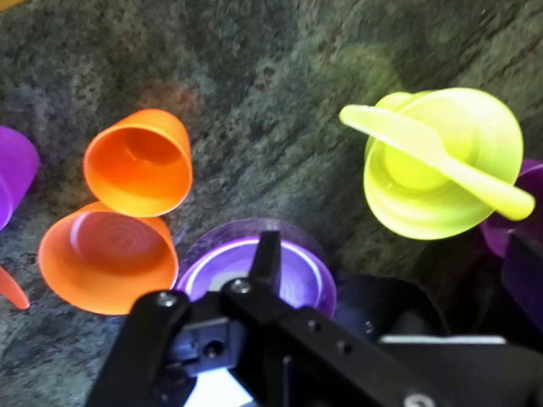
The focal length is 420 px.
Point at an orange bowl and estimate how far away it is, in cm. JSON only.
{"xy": [108, 270], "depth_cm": 43.9}
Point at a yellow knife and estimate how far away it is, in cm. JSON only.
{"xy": [441, 155], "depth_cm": 29.1}
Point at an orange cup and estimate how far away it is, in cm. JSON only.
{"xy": [144, 160], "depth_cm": 38.9}
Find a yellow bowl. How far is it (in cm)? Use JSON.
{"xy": [435, 214], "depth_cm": 34.7}
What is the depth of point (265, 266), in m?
0.13
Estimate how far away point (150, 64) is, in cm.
35.9
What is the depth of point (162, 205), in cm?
34.1
